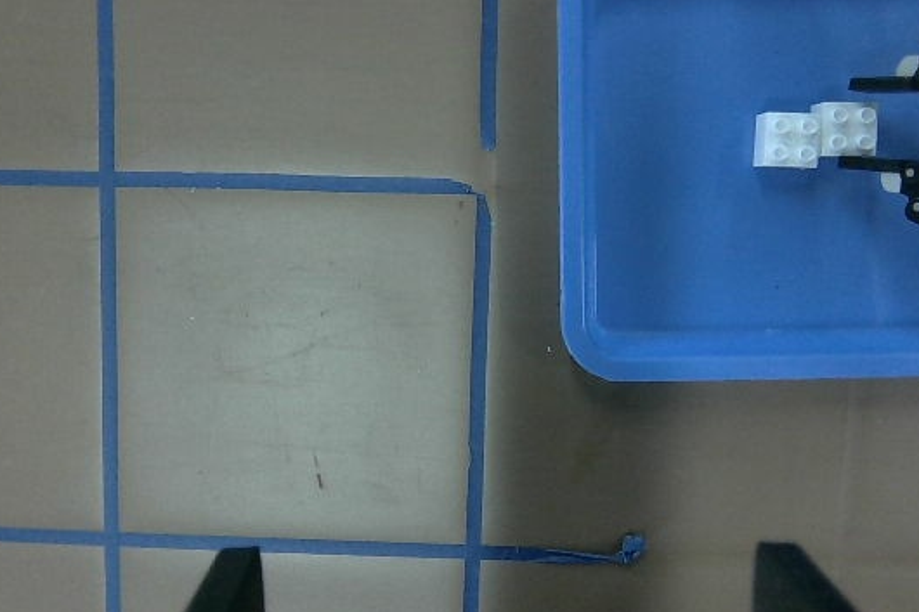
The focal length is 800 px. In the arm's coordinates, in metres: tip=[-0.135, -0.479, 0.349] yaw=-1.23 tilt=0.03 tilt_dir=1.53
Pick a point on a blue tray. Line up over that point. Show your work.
Blue tray: pixel (710, 266)
Going straight down, the gripper lands at: (486, 303)
Gap right in the picture ≈ 0.140 m
Gap up in the picture ≈ 0.023 m
Picture right, in the arm's axes = (cos(yaw), sin(yaw)) = (cos(-1.23), sin(-1.23)) = (0.334, -0.942)
Picture up, in the arm's axes = (-sin(yaw), cos(yaw)) = (0.942, 0.334)
Move = gap right × picture right + gap up × picture up = 0.140 × (0.334, -0.942) + 0.023 × (0.942, 0.334) = (0.068, -0.124) m
New position = tip + move = (-0.135, -0.479) + (0.068, -0.124) = (-0.067, -0.603) m
Distance to move = √(0.068² + (-0.124)²) = 0.141 m
Lined up before the move (within 0.02 m)? 0.141 ≥ 0.02, so no
